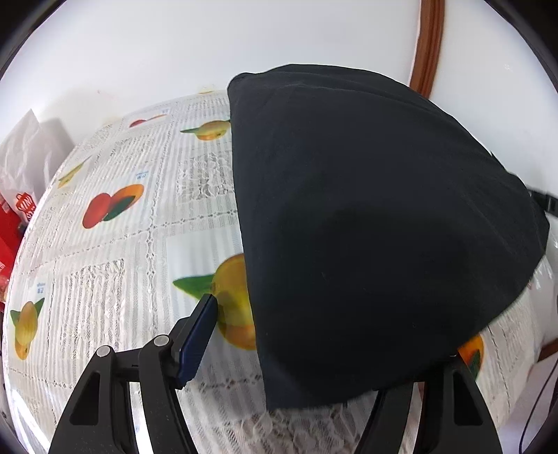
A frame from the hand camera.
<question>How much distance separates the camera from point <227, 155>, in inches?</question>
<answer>About 8.9 in.</answer>
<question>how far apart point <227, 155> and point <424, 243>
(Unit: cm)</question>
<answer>About 21.6 cm.</answer>
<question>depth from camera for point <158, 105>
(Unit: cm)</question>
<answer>About 37.9 cm.</answer>
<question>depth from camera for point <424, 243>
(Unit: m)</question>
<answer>About 0.069 m.</answer>
